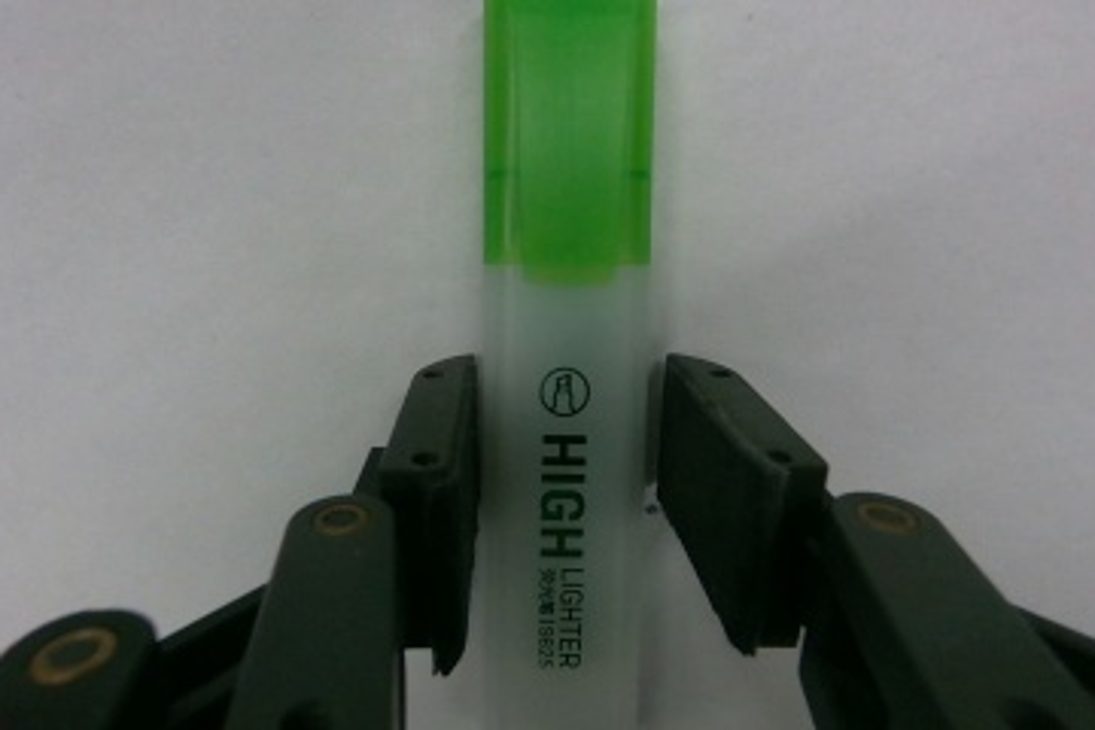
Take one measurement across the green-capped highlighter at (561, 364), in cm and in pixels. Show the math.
Actual size ≈ 2.2 cm
Opposite edges: (482, 364), (649, 365)
Apparent size = √((649 - 482)² + (365 - 364)²) = 167 px
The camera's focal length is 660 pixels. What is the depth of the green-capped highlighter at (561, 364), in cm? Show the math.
Depth = focal length · actual size / apparent size = 660 · 2.2 / 167 = 8.7 cm
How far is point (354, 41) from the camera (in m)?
0.103
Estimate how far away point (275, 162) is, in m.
0.107
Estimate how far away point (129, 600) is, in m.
0.121
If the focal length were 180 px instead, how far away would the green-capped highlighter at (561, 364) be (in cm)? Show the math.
Depth = focal length · actual size / apparent size = 180 · 2.2 / 167 = 2.4 cm
